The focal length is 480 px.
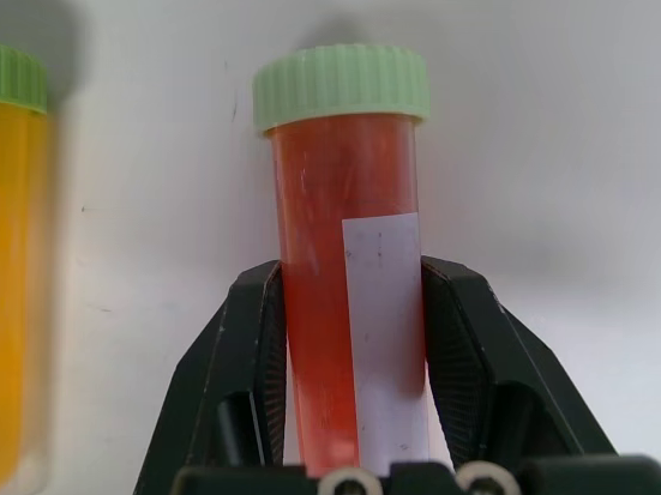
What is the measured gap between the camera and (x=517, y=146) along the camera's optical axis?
0.345 feet

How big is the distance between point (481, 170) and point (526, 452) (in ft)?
0.20

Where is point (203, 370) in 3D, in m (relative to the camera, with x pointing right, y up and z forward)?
(-0.018, -0.018, 0.067)

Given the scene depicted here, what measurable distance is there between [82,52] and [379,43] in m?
0.07

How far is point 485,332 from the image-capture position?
7.3 centimetres

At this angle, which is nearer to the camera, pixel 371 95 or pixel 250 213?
pixel 371 95

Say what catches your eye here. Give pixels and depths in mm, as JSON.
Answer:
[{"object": "green screw cap", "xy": [342, 86], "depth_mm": 83}]

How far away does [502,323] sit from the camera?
0.07 metres

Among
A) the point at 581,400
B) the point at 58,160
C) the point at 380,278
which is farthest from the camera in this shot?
the point at 58,160

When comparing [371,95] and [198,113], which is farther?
[198,113]

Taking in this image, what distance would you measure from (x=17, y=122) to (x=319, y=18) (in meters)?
0.07

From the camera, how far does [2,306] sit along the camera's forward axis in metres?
0.10

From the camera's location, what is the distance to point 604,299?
0.11 metres

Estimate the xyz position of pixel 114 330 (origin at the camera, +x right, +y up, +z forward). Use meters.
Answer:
(-0.056, -0.021, 0.118)

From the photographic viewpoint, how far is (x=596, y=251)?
107 mm

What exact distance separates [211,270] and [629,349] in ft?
0.33

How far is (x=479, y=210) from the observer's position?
0.10 meters

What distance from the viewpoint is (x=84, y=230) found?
0.381 feet
